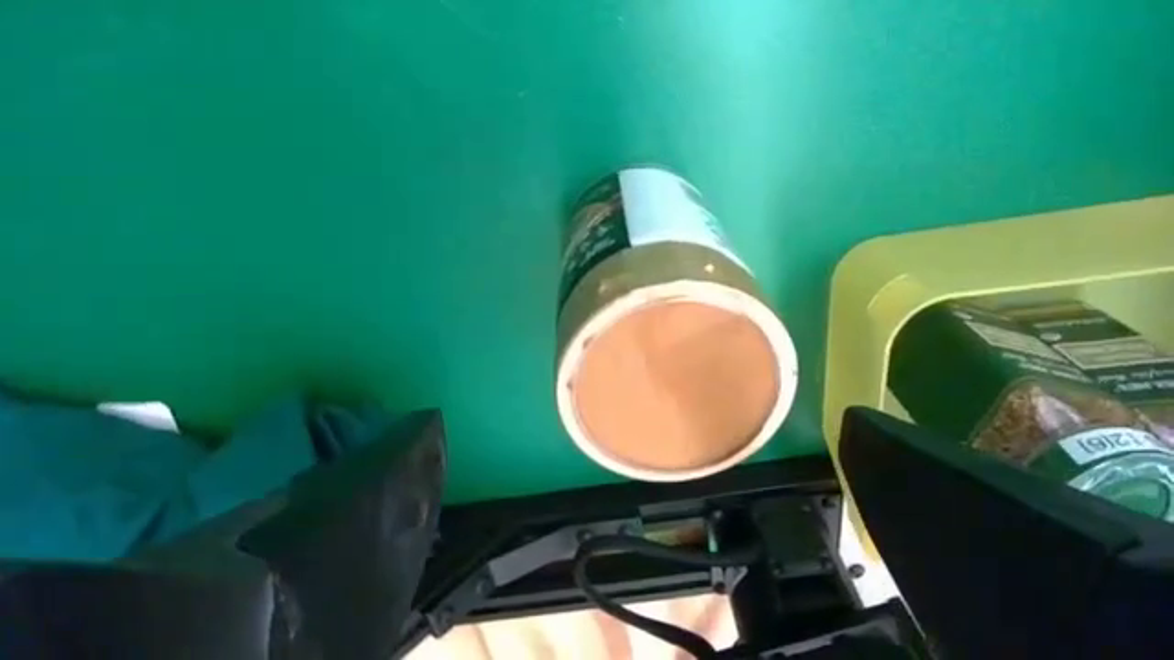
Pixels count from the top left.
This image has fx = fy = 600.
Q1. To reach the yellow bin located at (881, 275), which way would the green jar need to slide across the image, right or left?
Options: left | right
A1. right

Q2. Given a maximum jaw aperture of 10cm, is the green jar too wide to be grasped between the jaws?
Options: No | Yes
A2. No

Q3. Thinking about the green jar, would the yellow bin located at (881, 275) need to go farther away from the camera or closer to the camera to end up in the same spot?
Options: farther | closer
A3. closer

